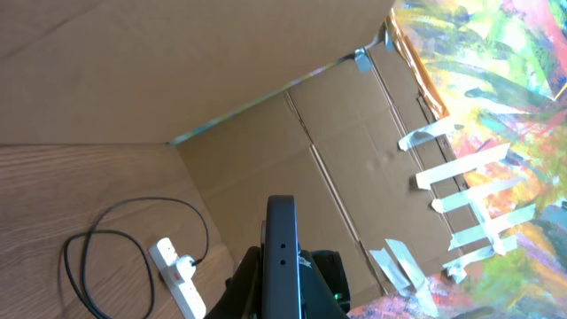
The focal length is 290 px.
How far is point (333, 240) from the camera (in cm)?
100.6
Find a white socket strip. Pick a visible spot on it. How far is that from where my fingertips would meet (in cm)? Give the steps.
Where the fingertips would meet: at (281, 261), depth ≈ 9.5 cm
White socket strip: at (175, 267), depth ≈ 62.2 cm
Forward = object depth − fingertip depth = 62.2 − 9.5 = 52.7 cm
Right of the fingertips ≈ -23.4 cm
Down from the fingertips ≈ 19.9 cm
Straight-line distance = √(forward² + right² + down²) = √(52.7² + (-23.4)² + 19.9²) = 61.0 cm
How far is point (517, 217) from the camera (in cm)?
95.8
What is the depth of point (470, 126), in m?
0.957
